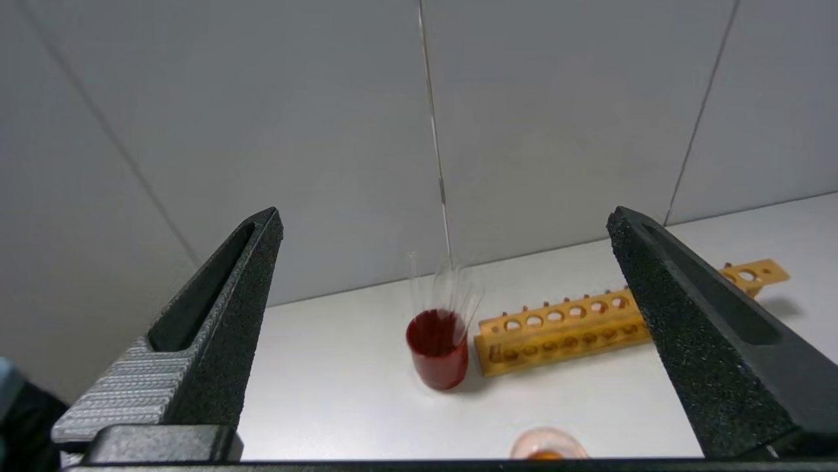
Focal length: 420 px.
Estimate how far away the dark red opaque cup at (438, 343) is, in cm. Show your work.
Real span ≈ 10.7 cm
Edges: (428, 310), (452, 386)
Span in pixels = √((452 − 428)² + (386 − 310)²) = 80 px
Depth = focal length × real span / span in pixels = 420 × 10.7 / 80 = 56.2 cm
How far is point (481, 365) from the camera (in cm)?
60.8
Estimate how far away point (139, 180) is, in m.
0.590
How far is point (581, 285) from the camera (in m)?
0.693
